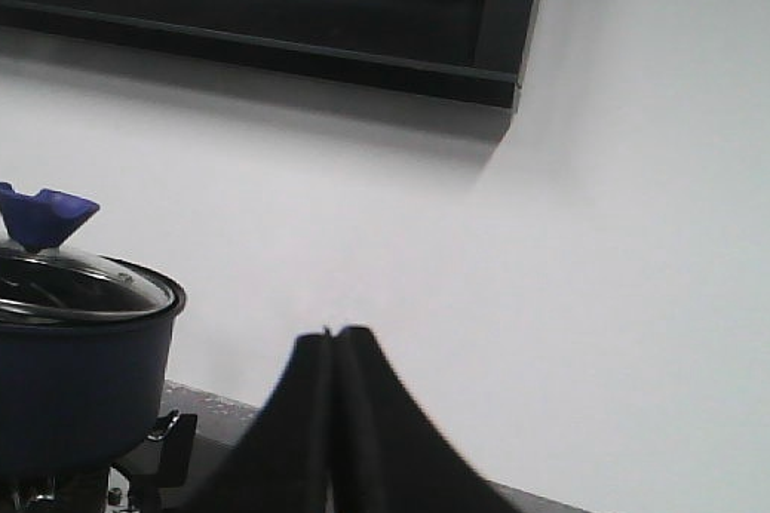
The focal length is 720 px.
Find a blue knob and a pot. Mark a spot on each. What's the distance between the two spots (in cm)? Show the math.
Blue knob: pixel (42, 220), depth ≈ 41.2 cm
Pot: pixel (15, 350), depth ≈ 35.5 cm
Offset in the image plane ≈ 6.2 cm
Depth offset = 41.2 − 35.5 = 5.7 cm
Total distance = √(offset in the image plane² + depth offset²) = √(6.2² + 5.7²) = 8.4 cm
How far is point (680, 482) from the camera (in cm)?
56.7
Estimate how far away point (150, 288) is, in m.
0.44
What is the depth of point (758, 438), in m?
0.55
